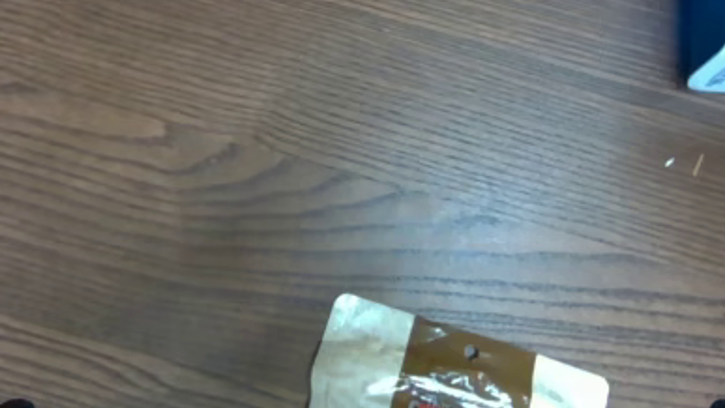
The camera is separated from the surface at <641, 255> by 334 mm.
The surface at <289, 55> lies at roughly 338 mm from the camera.
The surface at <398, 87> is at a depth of 338 mm.
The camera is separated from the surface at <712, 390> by 329 mm.
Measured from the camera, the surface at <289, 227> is 331 mm away.
